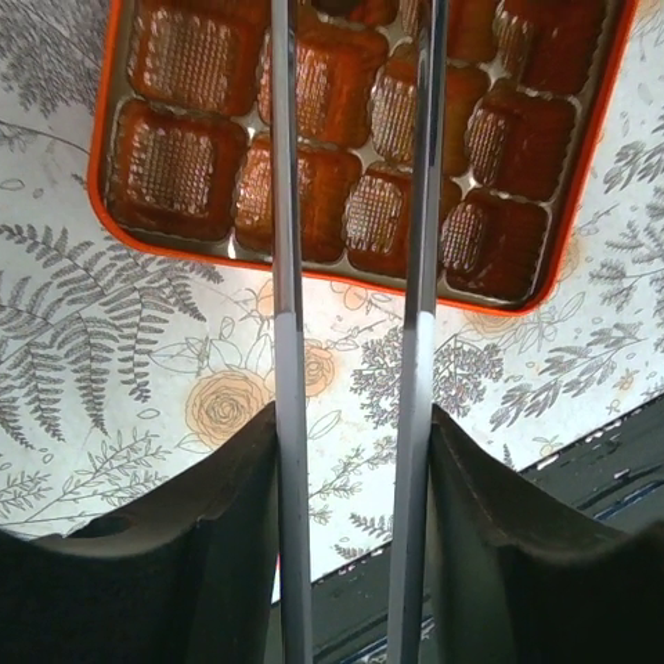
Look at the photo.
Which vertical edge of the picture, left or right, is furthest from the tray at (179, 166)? right
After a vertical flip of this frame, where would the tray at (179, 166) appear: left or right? left
